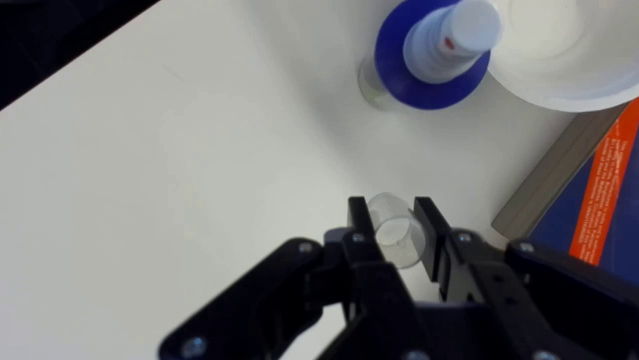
Q1. how far is it the spot at (417, 204) to the thick blue book located at (564, 199)
1. 384 millimeters
2. 1553 millimeters
3. 191 millimeters
4. 773 millimeters
A1. 3

Q2. Any idea how far the spot at (581, 100) is from the blue-collared spray bottle located at (432, 90)?
1. 140 millimeters
2. 463 millimeters
3. 255 millimeters
A2. 1

Q3. Say whether the white bowl located at (564, 95) sits closer to the lens than the blue-collared spray bottle located at (432, 90) does.
1. No
2. Yes
A3. 1

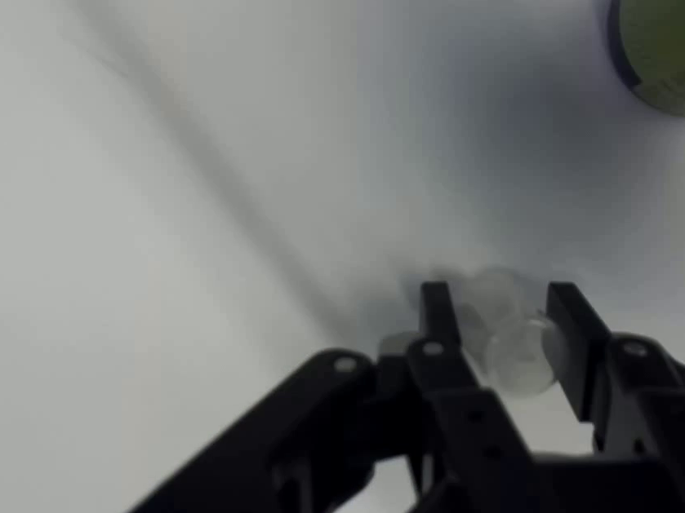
Q4. how far is it the spot at (114, 212) to the spot at (162, 490)
1. 199 millimeters
2. 131 millimeters
A4. 2

Q5. Any idea how far the spot at (361, 338) is from the spot at (144, 488)?
1. 49 millimeters
2. 93 millimeters
A5. 2

Q6. Say whether the spot at (162, 490) sits closer to the lens than the spot at (87, 473) does.
1. Yes
2. No
A6. 1

